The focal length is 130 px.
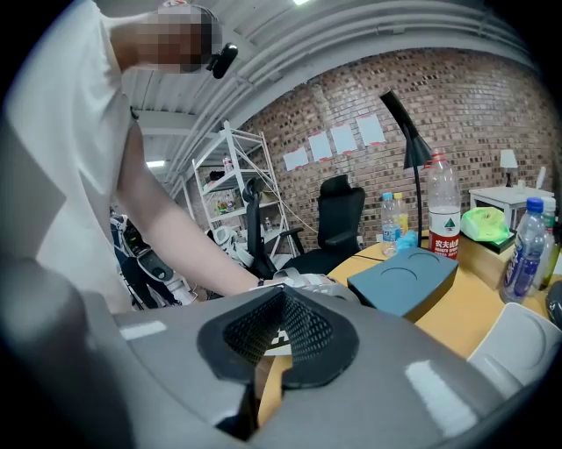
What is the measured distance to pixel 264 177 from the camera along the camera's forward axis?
160.0cm

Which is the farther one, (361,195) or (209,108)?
(209,108)

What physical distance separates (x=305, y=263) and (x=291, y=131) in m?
1.467

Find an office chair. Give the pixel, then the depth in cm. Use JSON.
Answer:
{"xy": [341, 215], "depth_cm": 107.3}

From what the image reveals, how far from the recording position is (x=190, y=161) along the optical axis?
2772 millimetres

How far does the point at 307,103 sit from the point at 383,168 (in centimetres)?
107.9

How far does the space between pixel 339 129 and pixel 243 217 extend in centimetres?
189.9

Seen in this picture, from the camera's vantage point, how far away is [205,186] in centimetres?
166.6

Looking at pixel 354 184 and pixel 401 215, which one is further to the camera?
pixel 354 184

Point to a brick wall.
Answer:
(439, 96)

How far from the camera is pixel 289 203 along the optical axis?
1.720 meters

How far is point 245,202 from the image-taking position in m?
1.271

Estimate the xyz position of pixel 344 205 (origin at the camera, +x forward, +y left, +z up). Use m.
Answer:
(1.043, -0.525, 0.140)

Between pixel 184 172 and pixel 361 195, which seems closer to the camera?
pixel 361 195

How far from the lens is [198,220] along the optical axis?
342.8cm

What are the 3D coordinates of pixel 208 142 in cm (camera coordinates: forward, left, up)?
(225.6, 148.0, 162.3)

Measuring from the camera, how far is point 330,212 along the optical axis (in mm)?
1172

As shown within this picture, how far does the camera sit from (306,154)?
4.595 ft

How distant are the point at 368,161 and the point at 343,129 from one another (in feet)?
1.344
